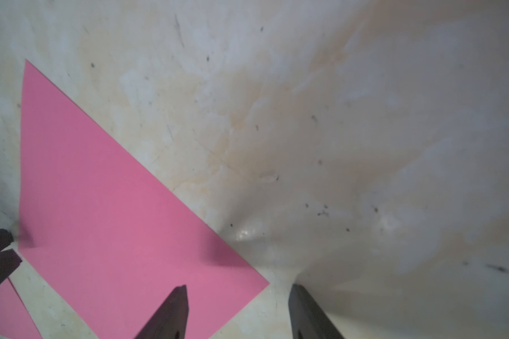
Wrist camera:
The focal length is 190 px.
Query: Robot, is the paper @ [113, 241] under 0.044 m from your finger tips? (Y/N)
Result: N
